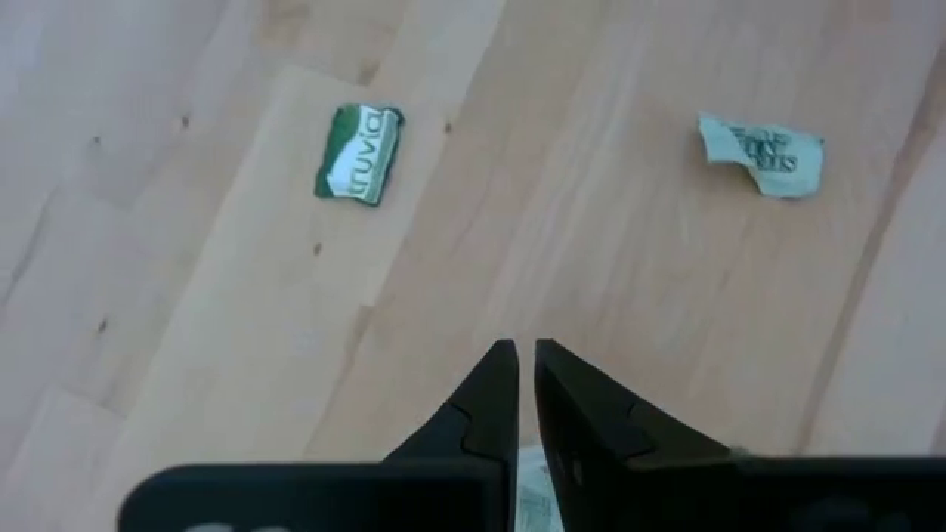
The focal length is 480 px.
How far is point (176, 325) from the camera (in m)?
0.226
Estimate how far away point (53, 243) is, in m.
0.238
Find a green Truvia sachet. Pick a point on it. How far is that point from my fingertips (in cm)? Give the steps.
Where the fingertips would meet: at (521, 355), depth ≈ 11.0 cm
Green Truvia sachet: at (359, 152), depth ≈ 21.8 cm
Ahead = object depth - fingertip depth = 21.8 - 11.0 = 10.8 cm
Right of the fingertips ≈ -6.4 cm
Down from the fingertips ≈ -7.3 cm
Straight-line distance = sqrt(ahead^2 + right^2 + down^2) = sqrt(10.8^2 + (-6.4)^2 + (-7.3)^2) = 14.5 cm
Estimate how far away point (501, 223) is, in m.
0.214
